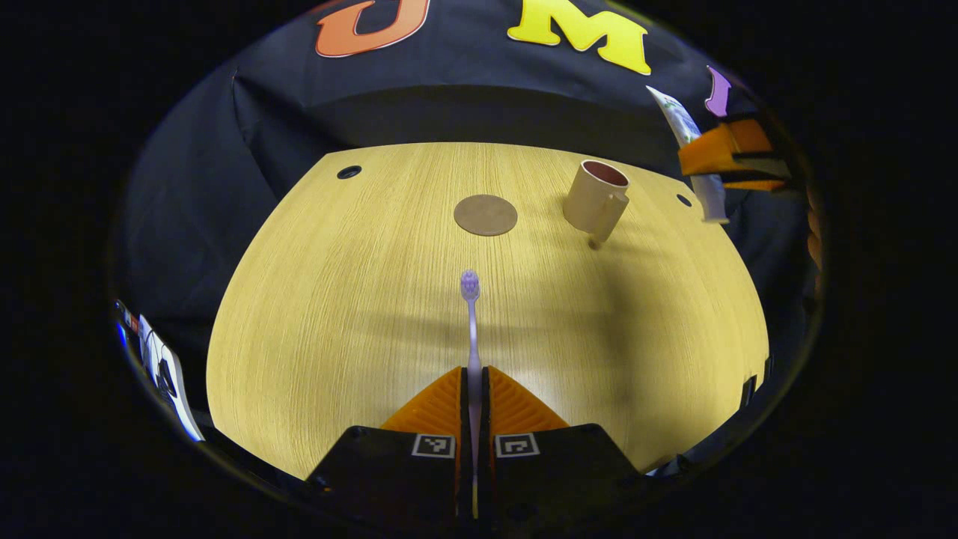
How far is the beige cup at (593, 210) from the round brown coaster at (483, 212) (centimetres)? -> Approximately 15.0 cm.
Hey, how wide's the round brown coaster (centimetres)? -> Approximately 8.7 cm.
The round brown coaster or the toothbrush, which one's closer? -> The toothbrush.
